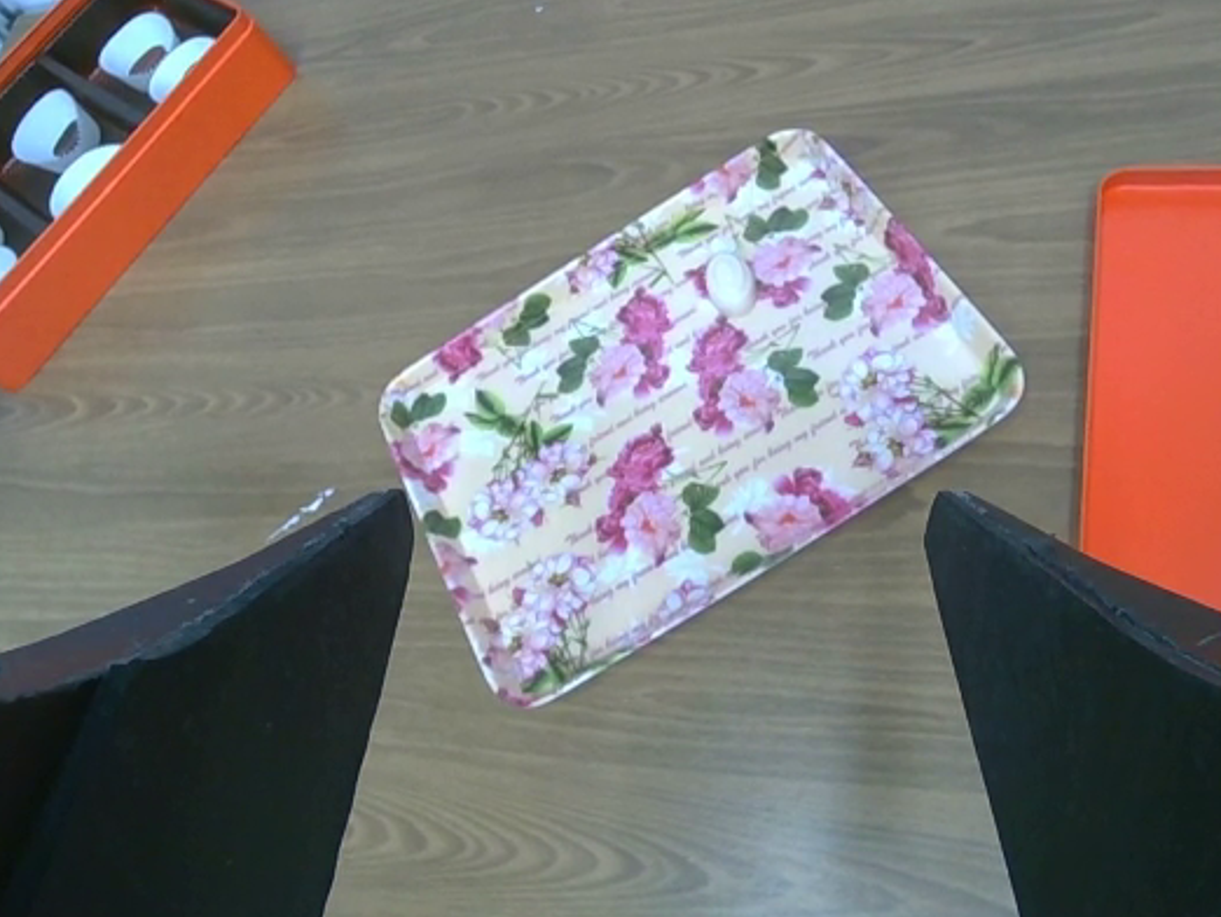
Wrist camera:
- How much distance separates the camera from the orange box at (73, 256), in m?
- Roughly 0.626 m from the viewpoint.
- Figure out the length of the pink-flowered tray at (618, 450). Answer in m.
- close to 0.297 m
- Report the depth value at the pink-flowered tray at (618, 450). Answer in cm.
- The camera is 48.2 cm from the pink-flowered tray at (618, 450).
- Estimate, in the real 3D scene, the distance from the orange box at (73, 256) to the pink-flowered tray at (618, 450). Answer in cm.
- ~43.1 cm
